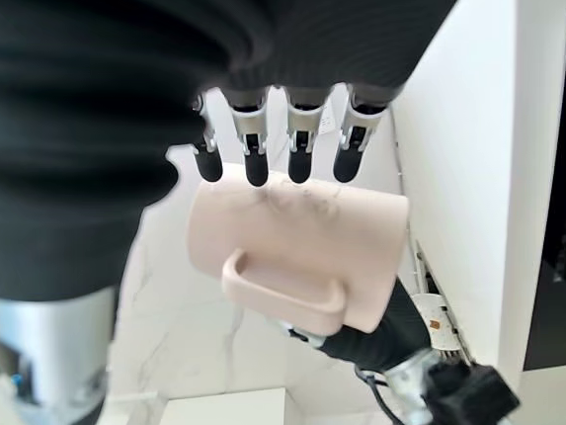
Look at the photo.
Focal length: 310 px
How far from the camera would you say the surface at (263,43) is? (Unit: cm) Leave out the unit.
6.8

How much distance separates the camera from the surface at (92,117)? (Unit: cm) Leave out the unit.
5.2

What's the z-distance of the surface at (306,135) from the camera? (Unit: cm) Leave out the unit.
15.9

Give me the range from the camera to the surface at (444,368). (Unit: cm) Leave out the unit.
28.0

